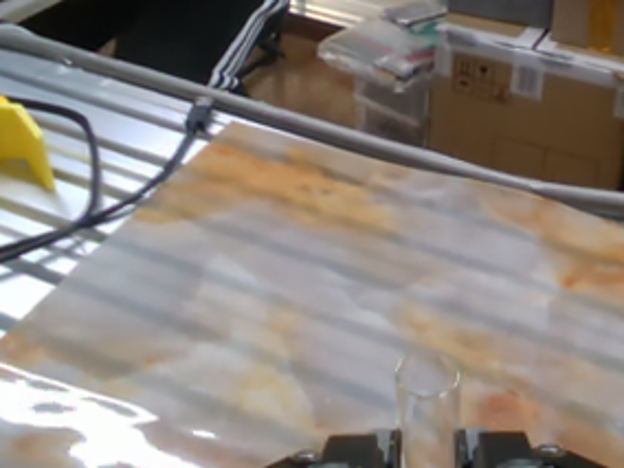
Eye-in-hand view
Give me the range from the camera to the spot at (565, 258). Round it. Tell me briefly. The spot at (565, 258) lies at roughly 0.59 m from the camera.
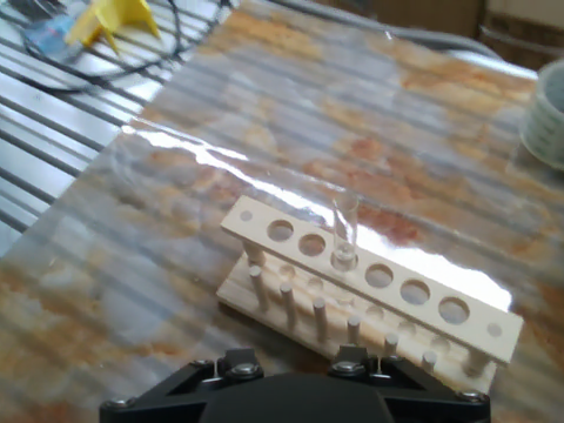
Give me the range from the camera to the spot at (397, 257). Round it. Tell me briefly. The spot at (397, 257) lies at roughly 0.50 m from the camera.
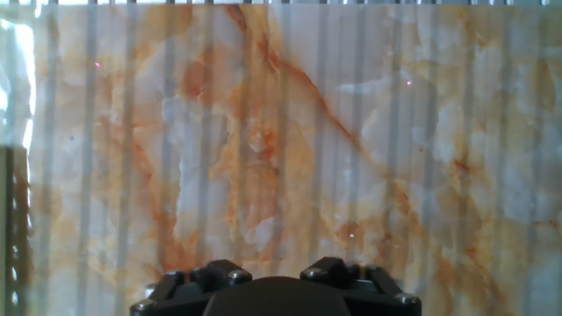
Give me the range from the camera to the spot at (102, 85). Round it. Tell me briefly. The spot at (102, 85) lies at roughly 0.41 m from the camera.
